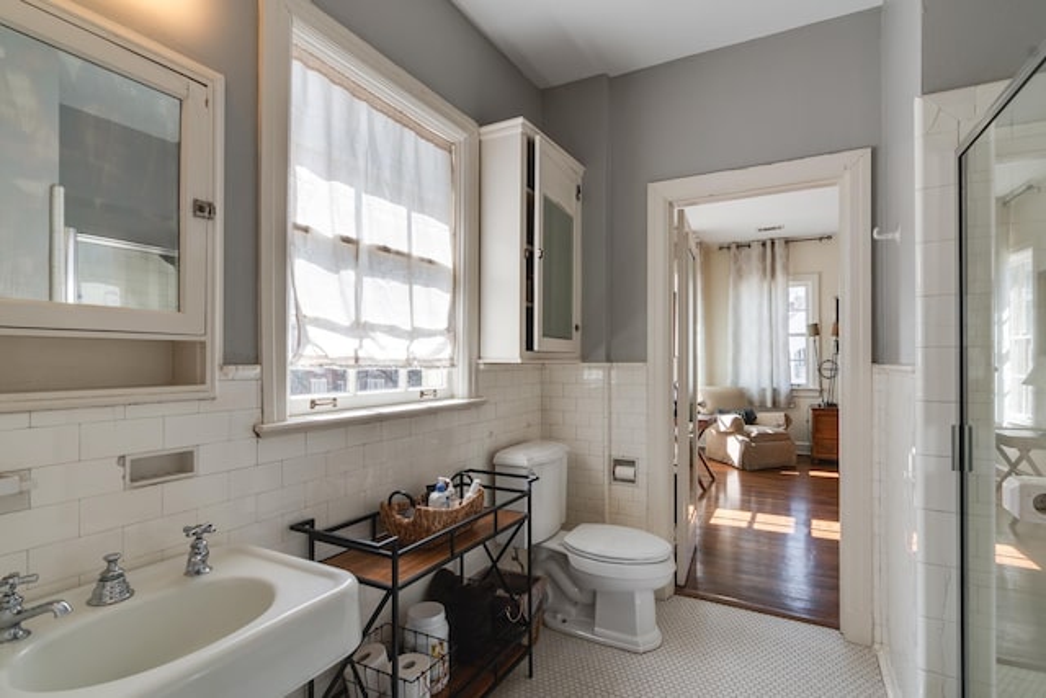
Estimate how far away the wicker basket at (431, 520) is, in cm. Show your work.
Opposite edges: (379, 516), (483, 509)
Actual size ≈ 33.2 cm
Size in pixels = sqrt((483 - 379)^2 + (516 - 509)^2) = 104 px
Focal length ≈ 520 px
Depth = focal length * actual size / size in pixels = 520 * 33.2 / 104 = 166.0 cm
